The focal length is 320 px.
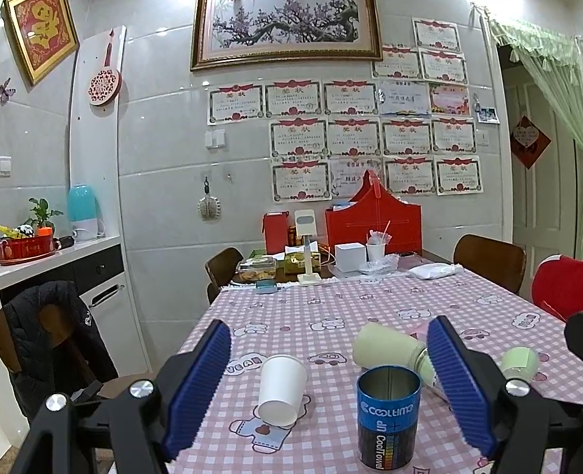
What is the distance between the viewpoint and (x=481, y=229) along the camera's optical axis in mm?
1539

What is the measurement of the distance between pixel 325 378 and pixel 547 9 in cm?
269.5

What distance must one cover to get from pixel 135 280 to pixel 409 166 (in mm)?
1550

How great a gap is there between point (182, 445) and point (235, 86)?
63.97 inches

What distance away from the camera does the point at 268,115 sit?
1484 millimetres

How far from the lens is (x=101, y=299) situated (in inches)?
51.94

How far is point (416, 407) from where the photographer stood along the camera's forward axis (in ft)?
0.886

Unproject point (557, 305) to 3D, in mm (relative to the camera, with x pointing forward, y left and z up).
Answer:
(689, -761, -201)

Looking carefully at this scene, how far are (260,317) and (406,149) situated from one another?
114.6cm

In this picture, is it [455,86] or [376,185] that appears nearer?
[376,185]

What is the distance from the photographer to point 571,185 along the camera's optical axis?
1.667m

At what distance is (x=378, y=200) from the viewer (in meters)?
1.319

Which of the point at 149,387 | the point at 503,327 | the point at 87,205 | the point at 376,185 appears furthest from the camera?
the point at 87,205

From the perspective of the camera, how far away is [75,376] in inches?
36.00

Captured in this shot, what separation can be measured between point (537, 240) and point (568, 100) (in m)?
1.136

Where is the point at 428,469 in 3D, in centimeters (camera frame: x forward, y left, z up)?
(26.7, -14.3, -25.9)

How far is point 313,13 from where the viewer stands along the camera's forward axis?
1.383 metres

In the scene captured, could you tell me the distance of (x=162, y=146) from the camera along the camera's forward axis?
151.1cm

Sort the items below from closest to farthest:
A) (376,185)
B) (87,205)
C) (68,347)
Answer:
1. (68,347)
2. (376,185)
3. (87,205)

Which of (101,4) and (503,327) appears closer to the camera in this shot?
(503,327)

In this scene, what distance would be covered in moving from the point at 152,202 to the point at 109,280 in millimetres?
447

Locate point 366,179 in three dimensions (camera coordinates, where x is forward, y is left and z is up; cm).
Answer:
(150.8, -35.5, 27.7)

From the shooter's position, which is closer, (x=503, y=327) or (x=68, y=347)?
(x=503, y=327)
